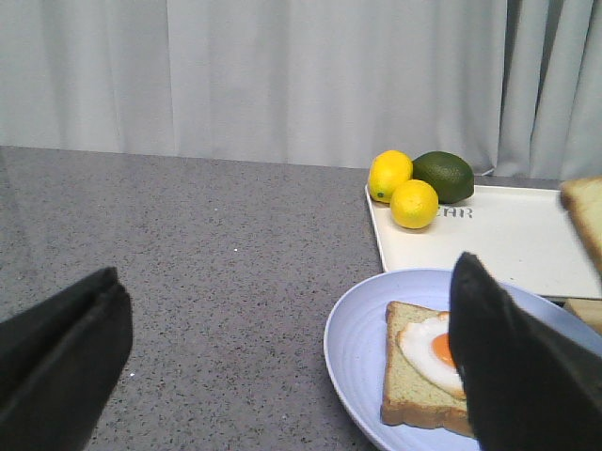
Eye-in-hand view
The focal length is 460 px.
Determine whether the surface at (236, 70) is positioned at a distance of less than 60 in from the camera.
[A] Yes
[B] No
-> [A] Yes
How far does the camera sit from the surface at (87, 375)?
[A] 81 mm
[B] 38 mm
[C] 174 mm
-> [A] 81 mm
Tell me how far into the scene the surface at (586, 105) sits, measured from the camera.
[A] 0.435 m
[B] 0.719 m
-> [B] 0.719 m
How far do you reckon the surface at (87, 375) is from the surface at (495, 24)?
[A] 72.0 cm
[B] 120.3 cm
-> [A] 72.0 cm
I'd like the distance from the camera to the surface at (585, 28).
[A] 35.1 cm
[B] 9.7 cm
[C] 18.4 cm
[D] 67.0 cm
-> [D] 67.0 cm
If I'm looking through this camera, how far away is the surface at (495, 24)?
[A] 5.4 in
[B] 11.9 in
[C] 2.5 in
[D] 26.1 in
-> [D] 26.1 in
